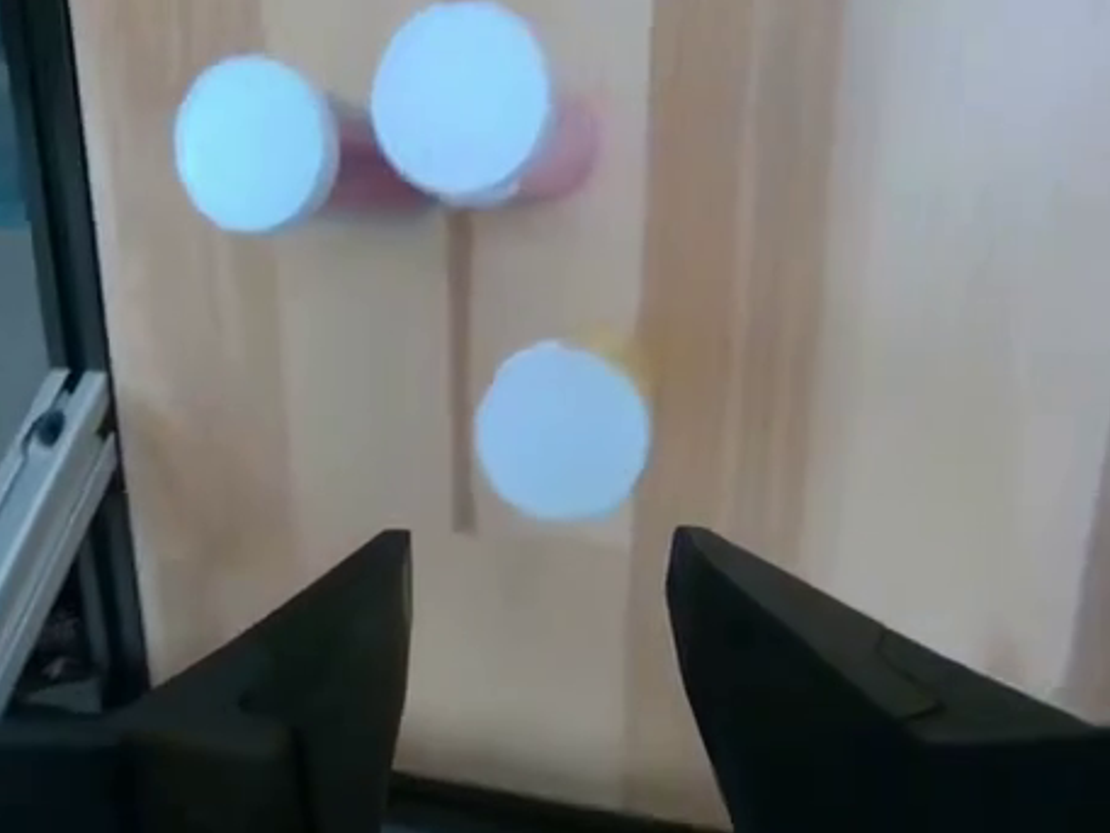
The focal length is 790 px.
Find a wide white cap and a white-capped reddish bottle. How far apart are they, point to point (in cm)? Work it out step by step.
Wide white cap: pixel (256, 137), depth: about 12.0 cm
White-capped reddish bottle: pixel (489, 142), depth: about 11.0 cm
Offset in the image plane: about 3.6 cm
Depth offset = 12.0 - 11.0 = 1.0 cm
Total distance = sqrt(offset in the image plane^2 + depth offset^2) = sqrt(3.6^2 + 1.0^2) = 3.7 cm
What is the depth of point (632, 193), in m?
0.163
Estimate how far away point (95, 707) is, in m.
0.234
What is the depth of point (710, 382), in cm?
16.8
